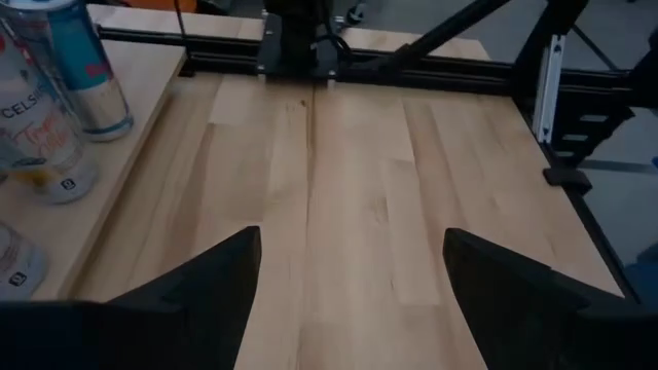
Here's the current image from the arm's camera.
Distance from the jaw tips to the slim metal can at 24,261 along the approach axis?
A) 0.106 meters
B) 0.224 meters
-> A
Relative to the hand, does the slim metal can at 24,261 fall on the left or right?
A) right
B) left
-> B
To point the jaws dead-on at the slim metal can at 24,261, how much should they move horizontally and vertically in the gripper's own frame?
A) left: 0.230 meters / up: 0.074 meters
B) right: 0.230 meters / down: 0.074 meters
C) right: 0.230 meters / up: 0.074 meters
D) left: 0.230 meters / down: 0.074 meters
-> D
